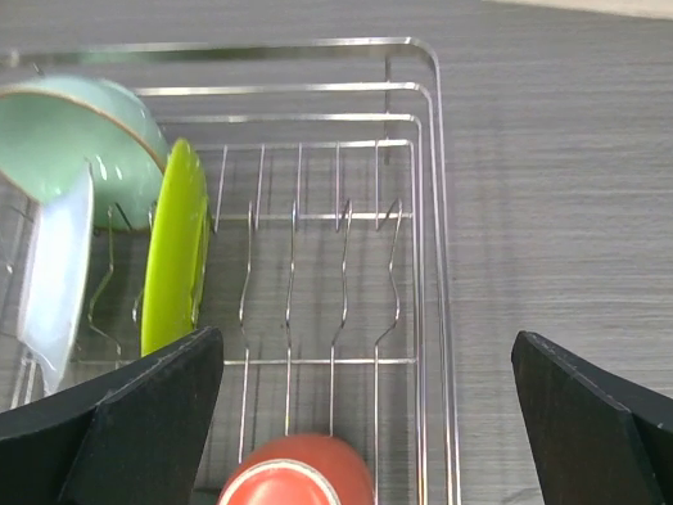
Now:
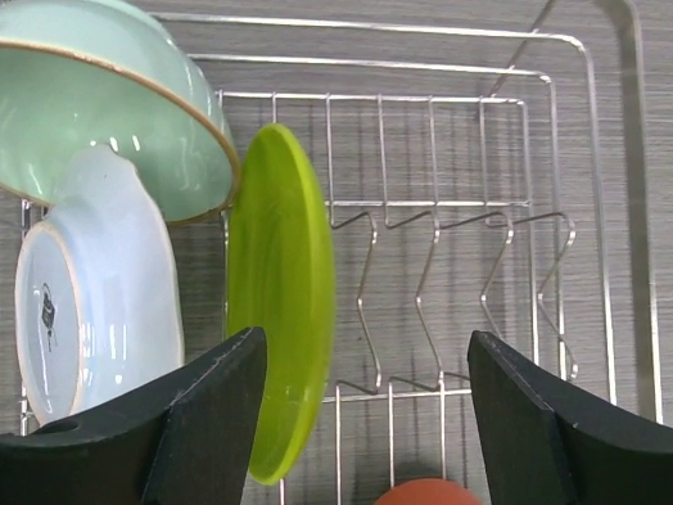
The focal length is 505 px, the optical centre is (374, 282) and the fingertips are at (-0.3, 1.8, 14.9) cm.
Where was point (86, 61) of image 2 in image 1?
[78, 104]
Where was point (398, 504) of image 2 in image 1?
[292, 450]
